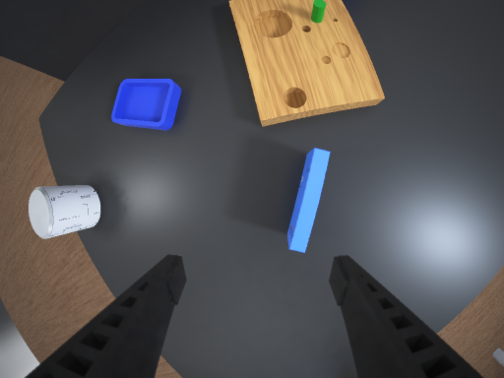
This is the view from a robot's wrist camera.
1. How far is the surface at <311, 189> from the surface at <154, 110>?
24 centimetres
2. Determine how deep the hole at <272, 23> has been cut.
2 centimetres
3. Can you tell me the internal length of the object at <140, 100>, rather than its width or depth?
9 centimetres
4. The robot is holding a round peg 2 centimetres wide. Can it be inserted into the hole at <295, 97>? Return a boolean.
true
